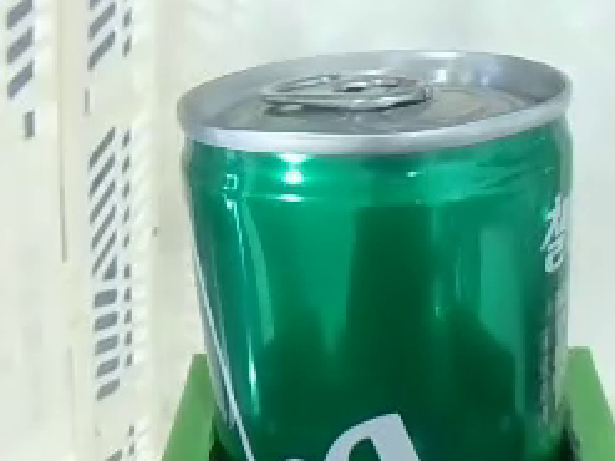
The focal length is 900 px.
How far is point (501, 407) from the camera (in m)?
0.110
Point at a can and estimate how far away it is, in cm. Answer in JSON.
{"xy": [377, 195], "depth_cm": 10.0}
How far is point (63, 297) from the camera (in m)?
0.327
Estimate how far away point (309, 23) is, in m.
0.371
